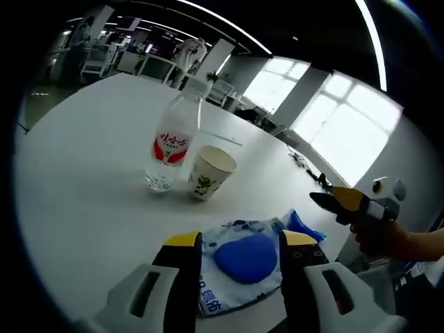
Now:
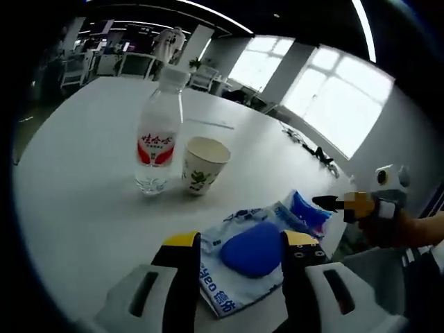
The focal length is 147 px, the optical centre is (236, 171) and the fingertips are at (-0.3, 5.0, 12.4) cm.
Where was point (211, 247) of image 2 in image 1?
[206, 247]
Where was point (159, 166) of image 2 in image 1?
[171, 165]
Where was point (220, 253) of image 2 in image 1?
[215, 254]
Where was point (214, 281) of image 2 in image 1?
[204, 279]
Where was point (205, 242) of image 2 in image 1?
[203, 242]
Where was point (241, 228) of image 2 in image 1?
[238, 236]
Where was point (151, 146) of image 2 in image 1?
[167, 144]
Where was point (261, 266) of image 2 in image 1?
[253, 274]
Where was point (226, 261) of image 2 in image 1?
[219, 264]
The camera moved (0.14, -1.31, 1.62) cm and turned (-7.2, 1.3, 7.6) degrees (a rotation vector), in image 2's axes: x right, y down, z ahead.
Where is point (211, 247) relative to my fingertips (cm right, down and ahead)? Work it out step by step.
Match in image 1: (206, 247)
Lens distortion: too large to triangulate
Depth by eye ≈ 16.4 cm
Right of the camera ≈ -3.1 cm
Down from the camera ≈ 9.5 cm
From the fingertips = (right, down, depth) - fingertips = (-3.1, 9.5, 16.4) - (-0.3, 5.0, 12.4) = (-2.8, 4.5, 4.0) cm
Between the fingers? no
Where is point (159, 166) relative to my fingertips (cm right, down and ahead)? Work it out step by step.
Match in image 1: (171, 165)
Lens distortion: too large to triangulate
Depth by eye ≈ 16.8 cm
Right of the camera ≈ -9.7 cm
Down from the camera ≈ -0.6 cm
From the fingertips = (right, down, depth) - fingertips = (-9.7, -0.6, 16.8) - (-0.3, 5.0, 12.4) = (-9.4, -5.6, 4.4) cm
Between the fingers? no
